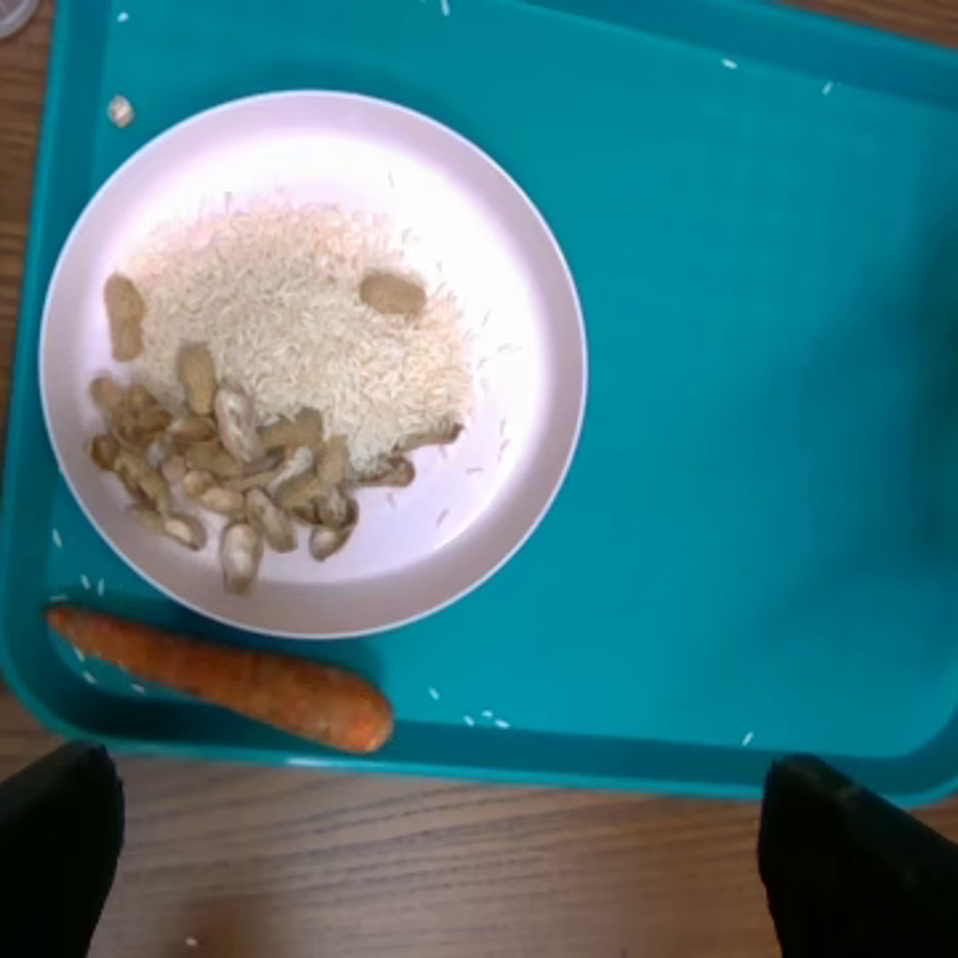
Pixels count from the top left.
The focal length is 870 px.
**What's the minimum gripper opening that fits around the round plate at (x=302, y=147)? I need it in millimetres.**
186 mm

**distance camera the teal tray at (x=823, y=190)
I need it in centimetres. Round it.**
34 cm

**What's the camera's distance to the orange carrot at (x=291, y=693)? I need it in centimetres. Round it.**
30 cm

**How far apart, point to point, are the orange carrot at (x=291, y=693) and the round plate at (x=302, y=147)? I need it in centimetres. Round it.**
19 cm

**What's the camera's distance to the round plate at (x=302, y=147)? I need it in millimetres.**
296 mm

